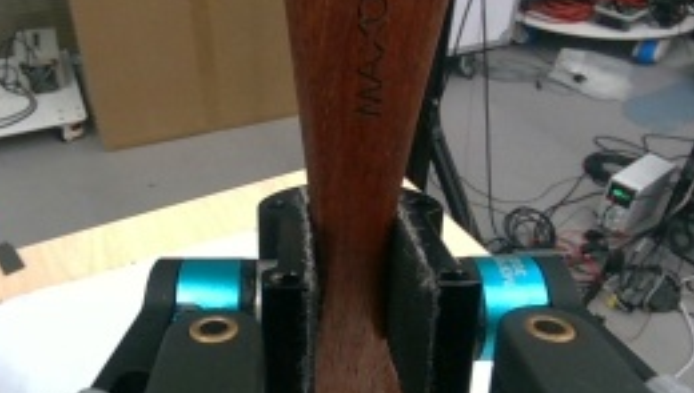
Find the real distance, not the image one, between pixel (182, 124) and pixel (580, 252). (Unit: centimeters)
128.1 cm
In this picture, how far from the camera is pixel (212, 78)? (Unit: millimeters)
1898 mm
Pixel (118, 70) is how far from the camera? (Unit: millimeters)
1748 mm
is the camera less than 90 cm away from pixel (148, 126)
no
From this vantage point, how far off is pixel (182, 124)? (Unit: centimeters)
193.8 cm
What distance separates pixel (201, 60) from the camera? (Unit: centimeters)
184.7 cm
